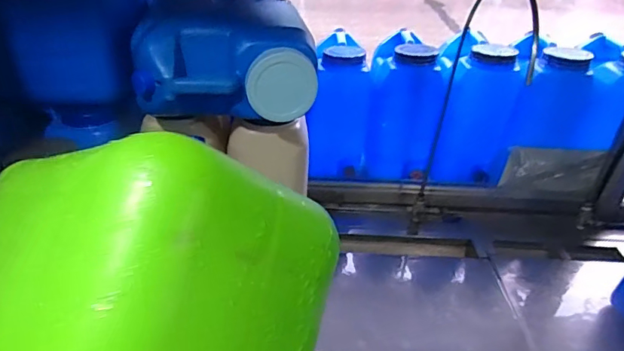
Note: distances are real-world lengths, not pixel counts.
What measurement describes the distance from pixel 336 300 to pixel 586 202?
829 mm

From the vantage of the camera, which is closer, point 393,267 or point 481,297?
point 481,297

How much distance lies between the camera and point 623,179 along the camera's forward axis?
1.444 m

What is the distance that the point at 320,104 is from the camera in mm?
1476

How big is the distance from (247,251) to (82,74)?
825mm

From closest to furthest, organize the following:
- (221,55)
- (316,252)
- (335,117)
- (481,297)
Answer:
(316,252)
(221,55)
(481,297)
(335,117)

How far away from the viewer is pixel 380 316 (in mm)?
1125

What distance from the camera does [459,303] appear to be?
115.5cm

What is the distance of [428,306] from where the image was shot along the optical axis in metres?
1.151

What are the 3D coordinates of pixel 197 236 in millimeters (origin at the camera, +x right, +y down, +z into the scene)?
(-57, 30, 220)

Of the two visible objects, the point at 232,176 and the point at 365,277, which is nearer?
the point at 232,176

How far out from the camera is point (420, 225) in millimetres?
1384

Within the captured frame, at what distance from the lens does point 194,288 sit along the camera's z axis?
21.2 centimetres

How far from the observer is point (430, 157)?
154.0cm

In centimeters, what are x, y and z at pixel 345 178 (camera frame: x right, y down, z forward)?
(10.8, 1.2, 158.8)

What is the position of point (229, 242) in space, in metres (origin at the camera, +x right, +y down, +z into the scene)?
(-0.043, 0.034, 0.231)

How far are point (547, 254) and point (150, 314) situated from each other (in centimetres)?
137.8

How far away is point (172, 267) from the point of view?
0.686 feet

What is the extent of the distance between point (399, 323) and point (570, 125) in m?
0.810

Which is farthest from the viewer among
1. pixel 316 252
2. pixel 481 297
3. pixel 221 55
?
pixel 481 297

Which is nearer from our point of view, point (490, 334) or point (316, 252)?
point (316, 252)

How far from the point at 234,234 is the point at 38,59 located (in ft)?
2.802

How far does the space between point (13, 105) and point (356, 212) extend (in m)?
0.961
